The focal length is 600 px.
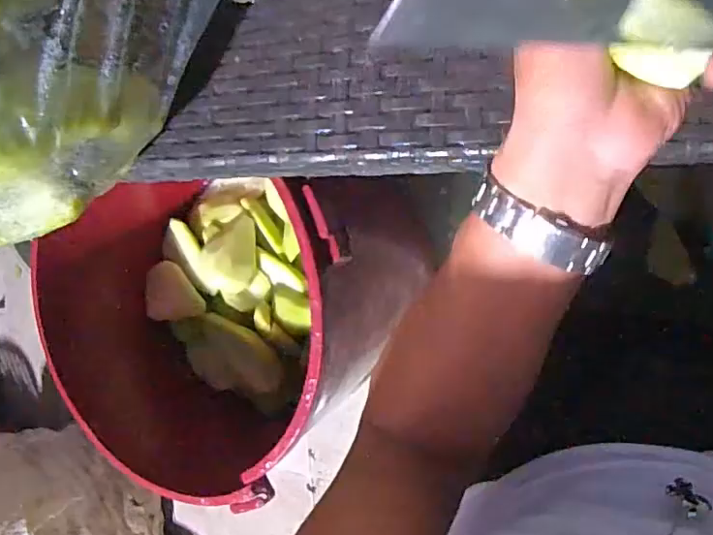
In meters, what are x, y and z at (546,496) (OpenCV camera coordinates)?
(0.115, 0.155, 0.363)

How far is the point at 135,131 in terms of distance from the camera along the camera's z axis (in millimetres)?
337

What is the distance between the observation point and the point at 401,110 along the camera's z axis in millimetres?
331

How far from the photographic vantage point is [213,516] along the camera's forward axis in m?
1.253

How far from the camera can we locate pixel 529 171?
0.805 ft

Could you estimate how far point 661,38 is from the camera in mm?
163

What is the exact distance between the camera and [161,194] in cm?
92.3

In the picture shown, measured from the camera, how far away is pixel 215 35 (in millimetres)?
380

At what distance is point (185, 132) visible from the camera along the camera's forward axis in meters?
0.394

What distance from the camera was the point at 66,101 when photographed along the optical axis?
0.274 m
